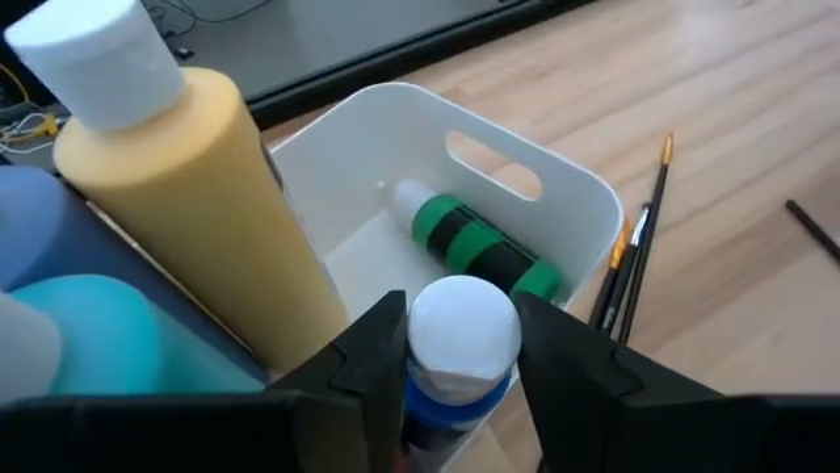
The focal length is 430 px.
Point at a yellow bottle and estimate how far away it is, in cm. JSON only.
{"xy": [162, 157], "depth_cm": 10.1}
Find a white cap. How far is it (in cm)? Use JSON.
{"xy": [88, 45], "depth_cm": 8.7}
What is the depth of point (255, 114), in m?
0.32
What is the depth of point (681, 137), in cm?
29.1
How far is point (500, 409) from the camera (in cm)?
19.6
